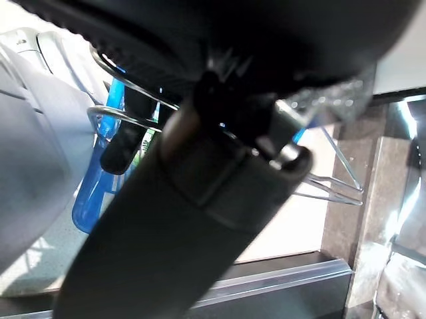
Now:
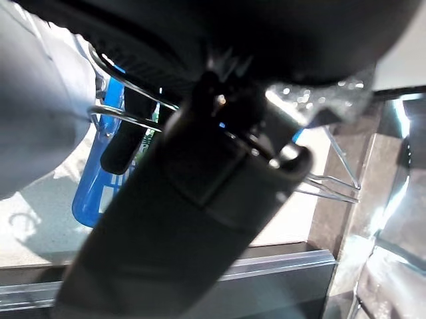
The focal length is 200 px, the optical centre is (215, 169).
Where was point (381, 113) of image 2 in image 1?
[386, 116]
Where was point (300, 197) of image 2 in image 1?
[310, 205]
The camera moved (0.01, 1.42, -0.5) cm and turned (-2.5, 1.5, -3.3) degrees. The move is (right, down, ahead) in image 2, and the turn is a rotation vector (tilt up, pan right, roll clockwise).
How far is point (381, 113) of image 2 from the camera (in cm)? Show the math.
Match in image 1: (386, 116)
Lens distortion: small
With the camera's turn undone = (386, 116) rotated by (2.5, -1.5, 3.3) degrees = (382, 118)
Disparity in y = 118 - 113 = 5 px, too small to triangulate
Estimated depth ≈ 61.8 cm
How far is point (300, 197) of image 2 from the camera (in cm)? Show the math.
Match in image 1: (310, 205)
Lens distortion: small
With the camera's turn undone = (310, 205) rotated by (2.5, -1.5, 3.3) degrees = (301, 201)
Disparity in y = 201 - 197 = 4 px, too small to triangulate
Estimated depth ≈ 78.8 cm
